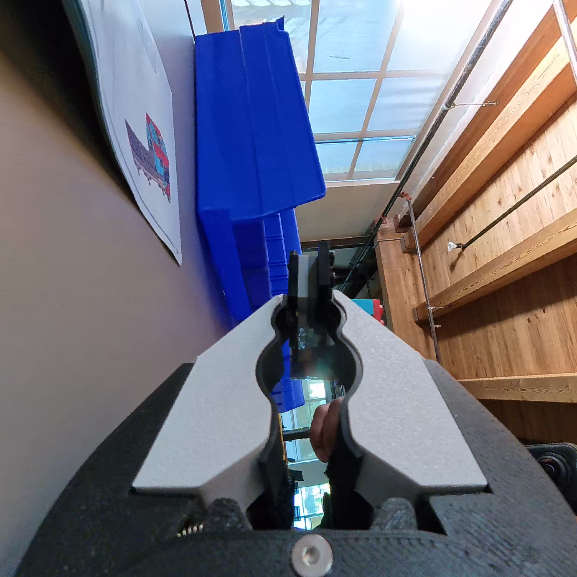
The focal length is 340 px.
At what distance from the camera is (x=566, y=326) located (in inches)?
111.58

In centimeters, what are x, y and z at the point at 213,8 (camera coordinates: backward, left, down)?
(-263.1, 50.3, -189.7)

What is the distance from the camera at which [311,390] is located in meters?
4.670

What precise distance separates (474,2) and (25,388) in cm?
378.8

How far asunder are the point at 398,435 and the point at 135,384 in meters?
0.097

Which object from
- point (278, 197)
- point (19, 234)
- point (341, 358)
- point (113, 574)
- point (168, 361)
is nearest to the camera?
point (113, 574)

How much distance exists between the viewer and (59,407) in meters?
0.081

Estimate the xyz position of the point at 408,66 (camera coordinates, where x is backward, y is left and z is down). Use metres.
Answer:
(-3.276, -1.104, -1.985)

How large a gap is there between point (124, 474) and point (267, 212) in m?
0.226

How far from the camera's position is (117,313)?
12.0 centimetres

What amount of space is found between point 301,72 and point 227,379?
147.08 inches

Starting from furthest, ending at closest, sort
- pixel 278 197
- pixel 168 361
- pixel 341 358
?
1. pixel 278 197
2. pixel 168 361
3. pixel 341 358

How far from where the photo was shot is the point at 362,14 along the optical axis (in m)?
2.857

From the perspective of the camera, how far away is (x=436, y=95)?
359.3 cm

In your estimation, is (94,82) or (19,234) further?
(94,82)

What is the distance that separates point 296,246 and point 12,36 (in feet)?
1.410

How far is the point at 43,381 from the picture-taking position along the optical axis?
0.078 meters

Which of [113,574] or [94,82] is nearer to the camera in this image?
[113,574]

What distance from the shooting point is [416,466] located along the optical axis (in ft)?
0.201

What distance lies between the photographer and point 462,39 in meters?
3.046

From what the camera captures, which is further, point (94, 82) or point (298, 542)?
point (94, 82)

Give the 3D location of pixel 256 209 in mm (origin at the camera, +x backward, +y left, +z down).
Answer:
(-275, 24, -59)

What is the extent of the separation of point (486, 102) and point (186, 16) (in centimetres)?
391.0
